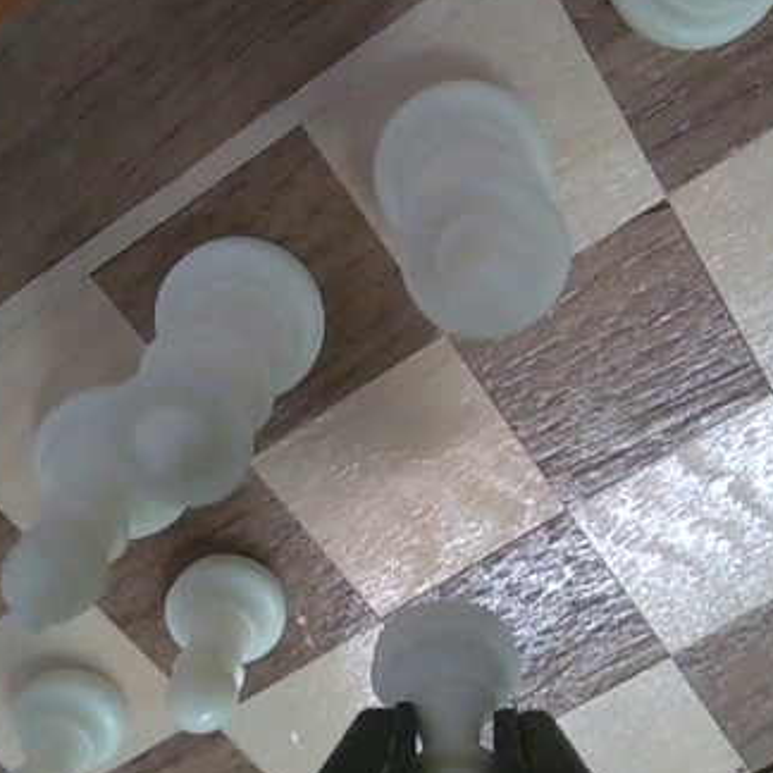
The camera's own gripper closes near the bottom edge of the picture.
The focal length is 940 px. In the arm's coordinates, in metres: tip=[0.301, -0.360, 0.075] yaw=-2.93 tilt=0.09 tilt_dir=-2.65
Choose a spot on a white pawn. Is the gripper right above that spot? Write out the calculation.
White pawn: pixel (70, 712)
Going straight down, the gripper lands at: (458, 765)
Error right in the image ≈ -0.051 m
Error up in the image ≈ -0.017 m (measured in the arm's xy plane; from this camera angle, the point appears above the landing spot)
Image right, in the arm's axes = (cos(yaw), sin(yaw)) = (cos(-2.93), sin(-2.93)) = (-0.978, -0.210)
Image up, in the arm's axes = (-sin(yaw), cos(yaw)) = (0.210, -0.978)
Move = error right × image right + error up × image up = -0.051 × (-0.978, -0.210) + (-0.017) × (0.210, -0.978) = (0.046, 0.027) m
New position = tip + move = (0.301, -0.360) + (0.046, 0.027) = (0.347, -0.333) m
Distance to move = √(0.046² + 0.027²) = 0.053 m
Lined up (within 0.02 m)? 0.053 ≥ 0.02, so no
